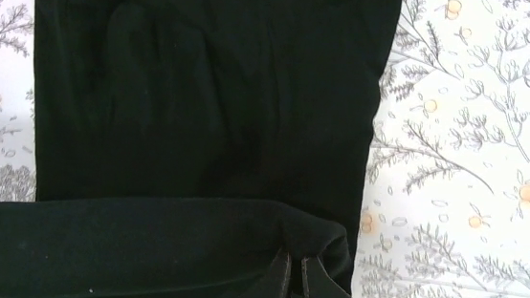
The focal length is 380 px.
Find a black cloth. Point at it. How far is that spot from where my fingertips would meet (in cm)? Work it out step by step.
Where the fingertips would meet: pixel (297, 254), depth ≈ 14.9 cm
Black cloth: pixel (220, 87), depth ≈ 26.6 cm
Forward = object depth − fingertip depth = 26.6 − 14.9 = 11.7 cm
Right of the fingertips ≈ -5.6 cm
Down from the fingertips ≈ -10.3 cm
Distance = √(forward² + right² + down²) = √(11.7² + (-5.6)² + (-10.3)²) = 16.6 cm
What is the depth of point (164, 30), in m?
0.264
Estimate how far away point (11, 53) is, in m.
0.288
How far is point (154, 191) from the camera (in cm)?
27.7
